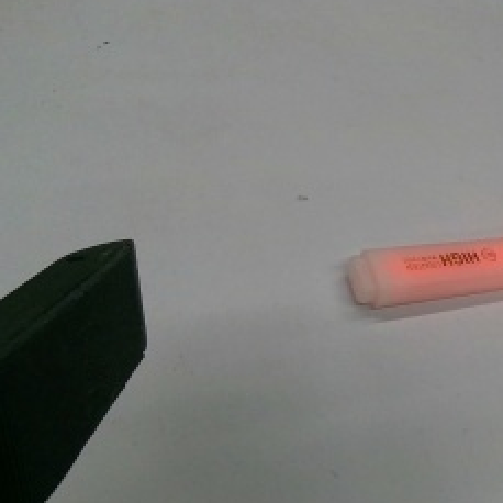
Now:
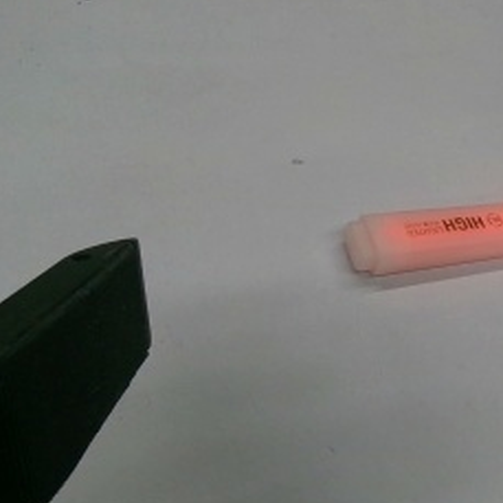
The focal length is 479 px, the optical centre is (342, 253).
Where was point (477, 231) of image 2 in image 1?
[473, 266]
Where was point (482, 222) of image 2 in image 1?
[477, 257]
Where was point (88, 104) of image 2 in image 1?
[106, 142]
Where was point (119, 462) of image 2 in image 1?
[133, 486]
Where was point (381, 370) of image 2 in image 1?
[381, 398]
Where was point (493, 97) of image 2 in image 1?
[487, 136]
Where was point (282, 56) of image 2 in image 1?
[288, 97]
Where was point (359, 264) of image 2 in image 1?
[361, 297]
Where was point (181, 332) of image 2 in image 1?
[192, 361]
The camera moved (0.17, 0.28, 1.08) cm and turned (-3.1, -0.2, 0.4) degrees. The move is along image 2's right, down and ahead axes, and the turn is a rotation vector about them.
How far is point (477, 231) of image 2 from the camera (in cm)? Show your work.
Match in image 1: (473, 266)
Lens distortion: small
Corrected for the turn = (473, 266) rotated by (3.1, 0.2, -0.4) degrees = (475, 239)
Parallax in y = 239 - 231 = 8 px, too small to triangulate
Estimated depth ≈ 19.7 cm
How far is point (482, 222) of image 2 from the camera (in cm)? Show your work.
Match in image 1: (477, 257)
Lens distortion: small
Corrected for the turn = (477, 257) rotated by (3.1, 0.2, -0.4) degrees = (479, 230)
Parallax in y = 230 - 222 = 8 px, too small to triangulate
Estimated depth ≈ 20.0 cm
